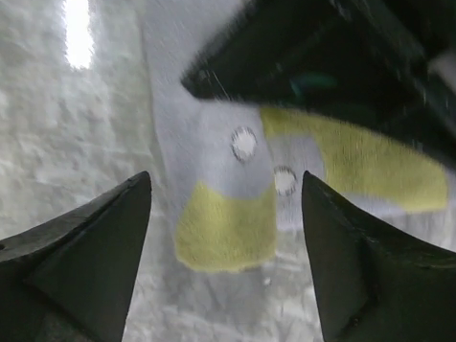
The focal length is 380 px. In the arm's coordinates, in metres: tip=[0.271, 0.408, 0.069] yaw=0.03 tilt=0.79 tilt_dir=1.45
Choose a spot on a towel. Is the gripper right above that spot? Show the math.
Towel: at (237, 160)
Spot straight below the gripper: (219, 174)
Offset right in the picture ≈ 0.008 m
Offset up in the picture ≈ 0.007 m
Picture right, in the arm's axes = (cos(yaw), sin(yaw)) = (cos(0.03), sin(0.03)) = (1.000, 0.030)
Picture up, in the arm's axes = (-sin(yaw), cos(yaw)) = (-0.030, 1.000)
Move = offset right · picture right + offset up · picture up = 0.008 · (1.000, 0.030) + 0.007 · (-0.030, 1.000) = (0.008, 0.007) m
Target = tip + move = (0.271, 0.408) + (0.008, 0.007) = (0.279, 0.415) m
Distance to move = √(0.008² + 0.007²) = 0.011 m
Lined up (within 0.02 m)? 0.011 < 0.02, so yes
